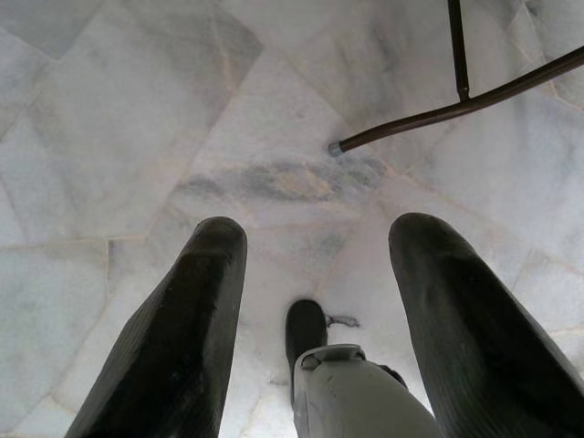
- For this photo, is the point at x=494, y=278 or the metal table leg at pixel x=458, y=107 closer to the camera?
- the point at x=494, y=278
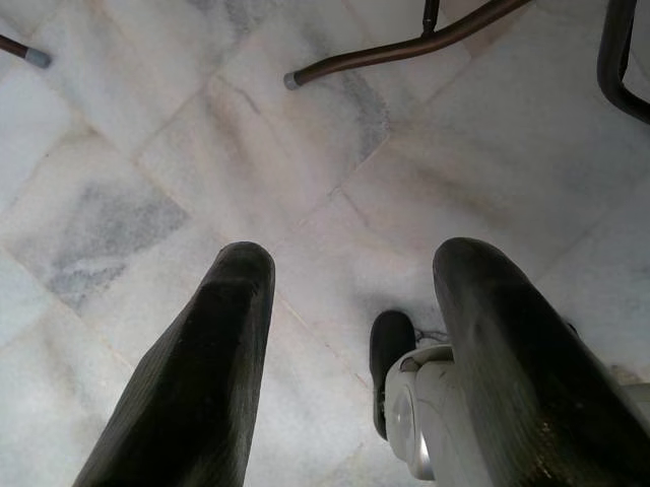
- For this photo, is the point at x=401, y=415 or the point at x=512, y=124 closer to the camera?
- the point at x=401, y=415
